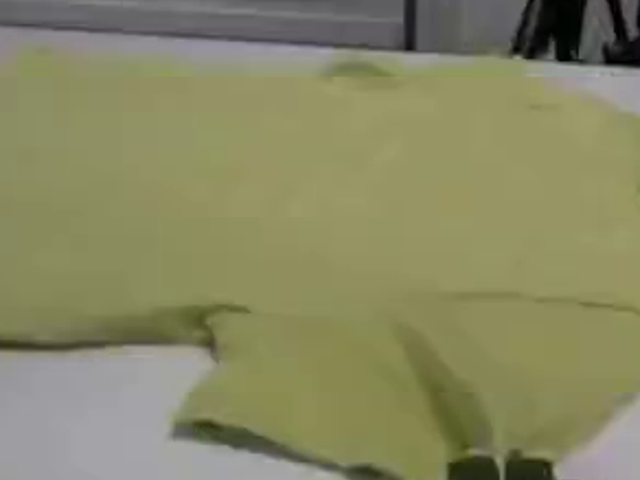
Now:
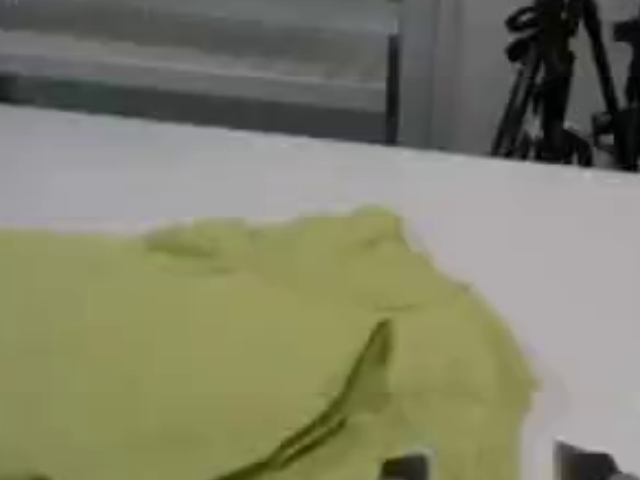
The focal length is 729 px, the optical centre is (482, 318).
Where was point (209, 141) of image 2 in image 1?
[250, 51]
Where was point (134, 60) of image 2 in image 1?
[138, 3]
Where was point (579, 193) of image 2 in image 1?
[632, 86]
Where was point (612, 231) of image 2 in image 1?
out of view
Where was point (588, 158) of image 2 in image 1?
hidden
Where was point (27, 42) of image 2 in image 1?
out of view
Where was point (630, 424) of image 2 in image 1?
out of view
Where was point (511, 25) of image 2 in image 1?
out of view
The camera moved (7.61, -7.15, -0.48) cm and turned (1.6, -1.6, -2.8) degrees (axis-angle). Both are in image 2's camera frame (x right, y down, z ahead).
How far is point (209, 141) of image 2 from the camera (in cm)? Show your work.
Same point in image 1: (250, 51)
Lens distortion: small
Corrected for the turn = (250, 51) rotated by (-1.6, 1.6, 2.8) degrees = (287, 66)
Parallax in x = 287 - 209 = 78 px
Pixels from centre = 287 - 482 = -195 px
Depth = (focal length × move right - pixels from centre × move ahead) / parallax = (729 × 7.61 - (-195) × (-0.48)) / 78 = (5547.69 - 93.6) / 78 = 5454.09 / 78 = 69.9 cm
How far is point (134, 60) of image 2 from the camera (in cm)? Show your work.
Same point in image 1: (138, 3)
Lens distortion: small
Corrected for the turn = (138, 3) rotated by (-1.6, 1.6, 2.8) degrees = (181, 15)
Parallax in x = 181 - 134 = 47 px
Pixels from centre = 181 - 482 = -301 px
Depth = (focal length × move right - pixels from centre × move ahead) / parallax = (729 × 7.61 - (-301) × (-0.48)) / 47 = (5547.69 - 144.48) / 47 = 5403.21 / 47 = 115.0 cm
